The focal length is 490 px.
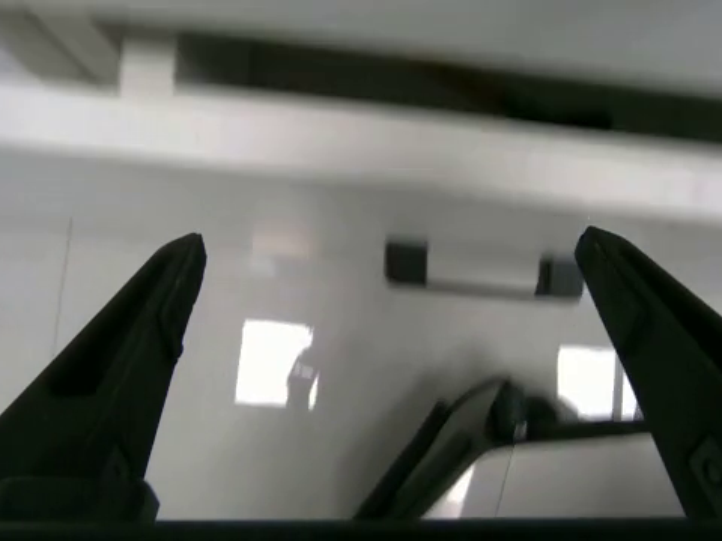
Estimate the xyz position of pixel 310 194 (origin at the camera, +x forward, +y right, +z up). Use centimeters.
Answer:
(28.0, -2.9, 4.3)

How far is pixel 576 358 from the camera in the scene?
0.975 feet

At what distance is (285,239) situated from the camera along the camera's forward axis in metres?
0.283

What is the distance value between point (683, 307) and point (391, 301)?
0.200m

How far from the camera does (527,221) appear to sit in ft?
0.936

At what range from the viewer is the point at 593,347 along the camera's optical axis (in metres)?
0.295

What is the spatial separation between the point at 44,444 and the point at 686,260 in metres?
0.330

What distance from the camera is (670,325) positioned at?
0.090 m

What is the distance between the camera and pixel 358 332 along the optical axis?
0.963 ft

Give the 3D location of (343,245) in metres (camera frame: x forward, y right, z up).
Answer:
(0.284, -0.010, 0.014)

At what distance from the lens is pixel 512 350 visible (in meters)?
0.292

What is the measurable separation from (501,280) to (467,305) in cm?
2.5

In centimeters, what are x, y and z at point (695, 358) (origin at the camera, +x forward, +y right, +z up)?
(8.4, 5.8, -1.5)

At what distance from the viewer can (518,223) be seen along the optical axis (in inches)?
11.22

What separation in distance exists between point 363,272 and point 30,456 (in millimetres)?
224

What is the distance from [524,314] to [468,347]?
38 millimetres

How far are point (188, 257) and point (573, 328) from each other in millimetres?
246

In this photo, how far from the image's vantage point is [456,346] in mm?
291
